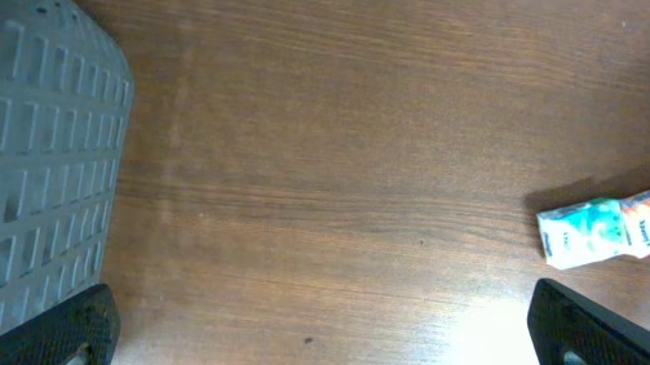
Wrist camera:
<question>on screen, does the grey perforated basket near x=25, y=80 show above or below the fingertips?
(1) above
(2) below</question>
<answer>(1) above</answer>
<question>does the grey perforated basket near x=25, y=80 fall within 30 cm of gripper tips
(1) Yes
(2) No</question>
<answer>(1) Yes</answer>
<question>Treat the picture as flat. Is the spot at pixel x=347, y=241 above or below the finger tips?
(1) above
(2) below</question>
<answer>(1) above</answer>
